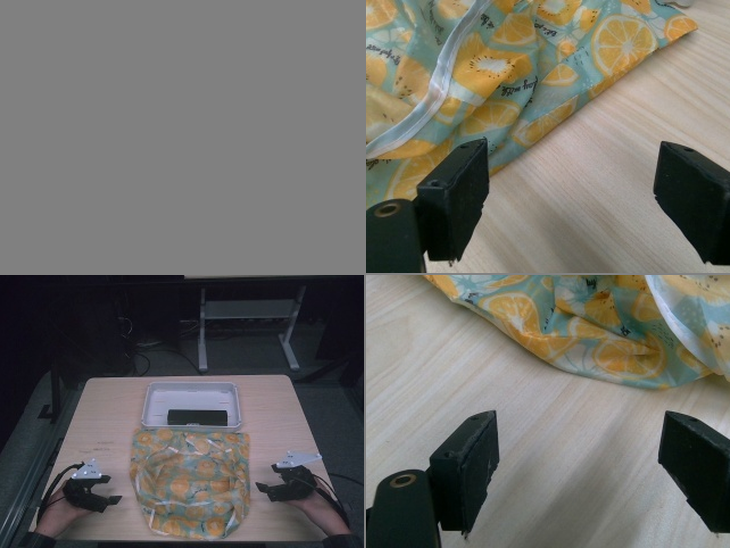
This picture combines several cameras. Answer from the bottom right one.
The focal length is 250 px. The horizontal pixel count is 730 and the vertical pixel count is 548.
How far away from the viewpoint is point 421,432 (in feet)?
0.435

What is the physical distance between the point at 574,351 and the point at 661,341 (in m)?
0.048

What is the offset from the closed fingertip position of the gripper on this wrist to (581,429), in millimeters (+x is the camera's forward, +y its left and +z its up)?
(24, -4, -2)

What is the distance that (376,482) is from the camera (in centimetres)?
12.3

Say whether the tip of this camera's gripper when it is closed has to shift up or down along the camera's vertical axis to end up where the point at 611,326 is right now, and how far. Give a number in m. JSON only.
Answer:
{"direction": "up", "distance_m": 0.055}

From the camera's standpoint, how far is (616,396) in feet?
0.477

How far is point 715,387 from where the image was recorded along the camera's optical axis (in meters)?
0.150

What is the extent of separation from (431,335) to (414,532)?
0.444 ft

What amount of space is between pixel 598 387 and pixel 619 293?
0.170 feet

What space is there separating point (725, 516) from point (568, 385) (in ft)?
0.324

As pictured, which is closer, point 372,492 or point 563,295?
point 372,492

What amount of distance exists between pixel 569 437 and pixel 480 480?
0.217ft

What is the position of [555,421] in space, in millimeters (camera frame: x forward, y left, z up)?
(138, -4, -5)

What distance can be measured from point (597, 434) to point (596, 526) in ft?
0.153

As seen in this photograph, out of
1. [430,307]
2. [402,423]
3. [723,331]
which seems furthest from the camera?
[430,307]

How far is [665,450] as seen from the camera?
91 millimetres

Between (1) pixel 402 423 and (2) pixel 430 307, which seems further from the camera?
(2) pixel 430 307

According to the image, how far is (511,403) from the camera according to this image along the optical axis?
0.141 m

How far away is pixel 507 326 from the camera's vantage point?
13.9 centimetres

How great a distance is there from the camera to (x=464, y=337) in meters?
0.156

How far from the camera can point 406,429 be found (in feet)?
0.437

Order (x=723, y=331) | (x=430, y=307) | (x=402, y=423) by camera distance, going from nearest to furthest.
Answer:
(x=723, y=331) < (x=402, y=423) < (x=430, y=307)

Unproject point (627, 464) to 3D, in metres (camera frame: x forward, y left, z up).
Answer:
(0.130, -0.043, -0.028)

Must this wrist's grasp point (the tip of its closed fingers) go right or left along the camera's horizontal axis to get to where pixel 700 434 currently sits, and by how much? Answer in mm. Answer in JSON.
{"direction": "right", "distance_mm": 33}

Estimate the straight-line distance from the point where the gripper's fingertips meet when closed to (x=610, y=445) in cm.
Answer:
3.1

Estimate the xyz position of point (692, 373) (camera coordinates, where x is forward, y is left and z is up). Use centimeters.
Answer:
(13.0, -7.8, 2.1)

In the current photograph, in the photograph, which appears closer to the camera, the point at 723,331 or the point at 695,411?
the point at 723,331
